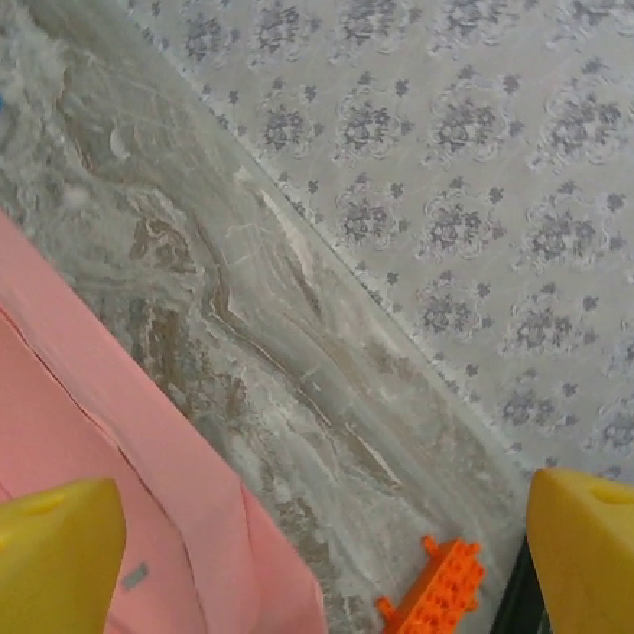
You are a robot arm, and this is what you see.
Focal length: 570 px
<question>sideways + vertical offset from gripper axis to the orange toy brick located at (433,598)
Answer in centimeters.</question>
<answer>Right by 7.5 centimetres / down by 27.2 centimetres.</answer>
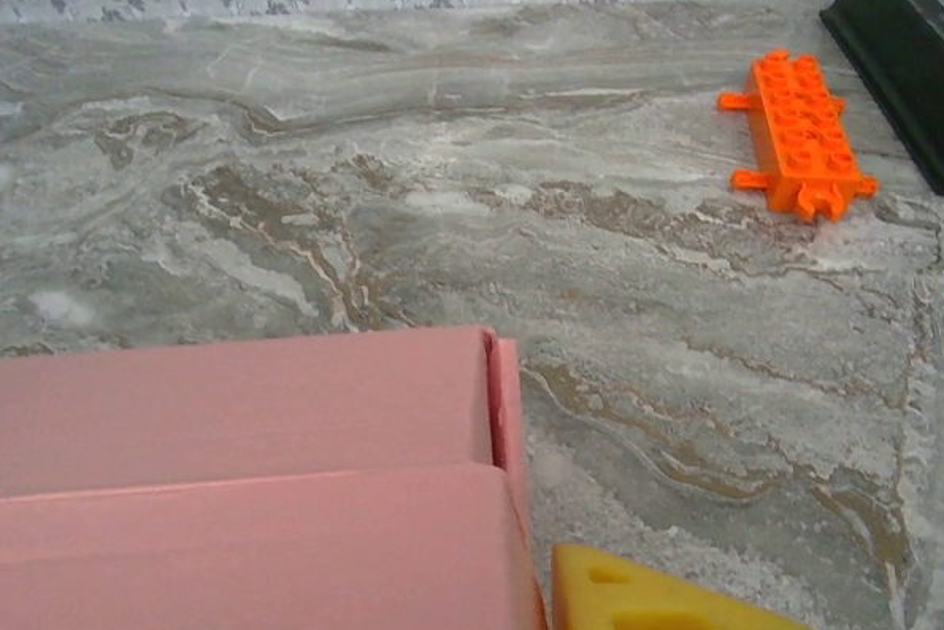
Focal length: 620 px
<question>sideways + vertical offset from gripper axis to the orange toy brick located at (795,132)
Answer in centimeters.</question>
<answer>Right by 12.2 centimetres / up by 4.2 centimetres.</answer>
